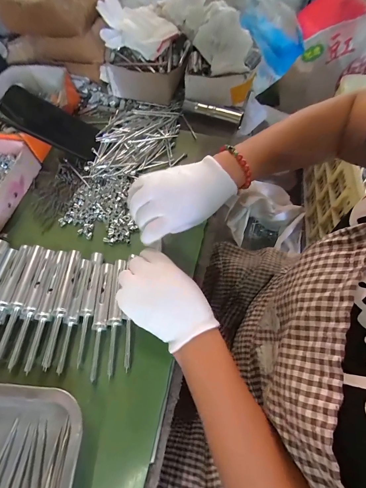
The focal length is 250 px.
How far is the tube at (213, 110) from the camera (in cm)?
50.2
